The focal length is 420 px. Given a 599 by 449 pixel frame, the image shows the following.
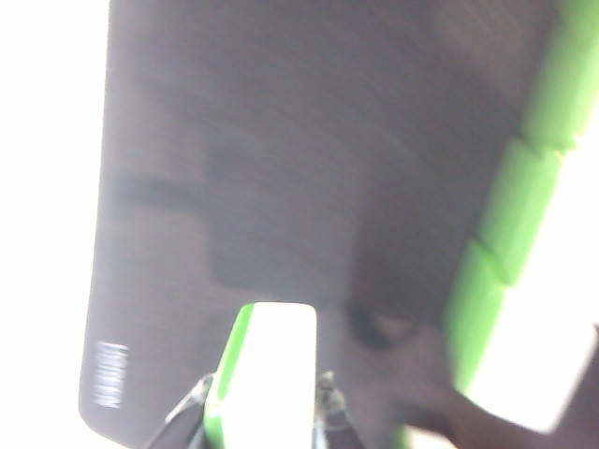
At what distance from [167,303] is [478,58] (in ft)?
0.518

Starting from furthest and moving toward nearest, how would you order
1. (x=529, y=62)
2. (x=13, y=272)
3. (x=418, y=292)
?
(x=13, y=272)
(x=418, y=292)
(x=529, y=62)

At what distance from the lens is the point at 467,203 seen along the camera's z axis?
0.148 meters

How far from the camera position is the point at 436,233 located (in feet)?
0.503

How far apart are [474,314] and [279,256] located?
7.7 cm

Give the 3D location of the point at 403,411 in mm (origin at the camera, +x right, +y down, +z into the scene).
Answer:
(39, 76, 174)

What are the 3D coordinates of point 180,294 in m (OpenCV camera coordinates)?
(-0.057, 0.031, 0.189)

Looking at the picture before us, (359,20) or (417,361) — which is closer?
(359,20)

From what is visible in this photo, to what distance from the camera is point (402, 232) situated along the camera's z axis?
0.513 ft

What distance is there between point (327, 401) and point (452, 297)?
8.7cm

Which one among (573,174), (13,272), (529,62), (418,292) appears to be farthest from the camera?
(13,272)

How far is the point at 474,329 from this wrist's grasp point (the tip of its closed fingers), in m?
0.065

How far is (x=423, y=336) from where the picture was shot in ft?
0.539

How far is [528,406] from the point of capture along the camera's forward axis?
0.380 ft

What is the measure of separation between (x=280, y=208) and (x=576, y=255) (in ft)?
0.327

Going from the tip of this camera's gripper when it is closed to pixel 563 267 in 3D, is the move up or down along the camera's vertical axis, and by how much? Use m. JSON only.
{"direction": "up", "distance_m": 0.028}

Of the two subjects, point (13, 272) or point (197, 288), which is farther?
point (13, 272)

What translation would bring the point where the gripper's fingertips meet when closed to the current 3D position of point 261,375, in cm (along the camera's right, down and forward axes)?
(-0.1, -0.6, -0.3)

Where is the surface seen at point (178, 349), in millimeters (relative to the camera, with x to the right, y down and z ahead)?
(-60, 57, 197)

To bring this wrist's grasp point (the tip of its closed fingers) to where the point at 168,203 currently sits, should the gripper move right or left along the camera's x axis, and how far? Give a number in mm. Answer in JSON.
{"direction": "left", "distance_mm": 50}

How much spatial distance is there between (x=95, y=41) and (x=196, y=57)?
0.046m

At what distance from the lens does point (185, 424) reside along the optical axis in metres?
0.080

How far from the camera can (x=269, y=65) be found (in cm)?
15.4

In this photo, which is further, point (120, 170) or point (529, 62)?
point (120, 170)

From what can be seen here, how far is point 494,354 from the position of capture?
0.115 m

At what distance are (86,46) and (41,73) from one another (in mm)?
27

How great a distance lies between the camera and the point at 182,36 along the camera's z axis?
0.525ft
